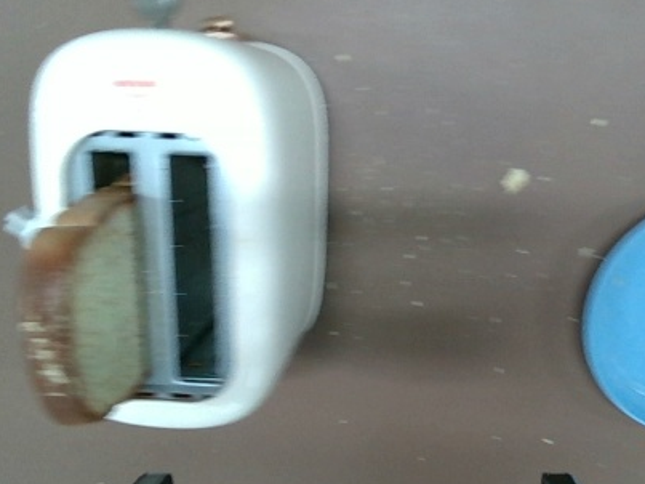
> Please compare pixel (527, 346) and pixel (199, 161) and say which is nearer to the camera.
pixel (199, 161)
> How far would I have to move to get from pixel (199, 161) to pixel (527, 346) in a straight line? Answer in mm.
305
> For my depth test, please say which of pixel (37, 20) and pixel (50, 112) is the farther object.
pixel (37, 20)
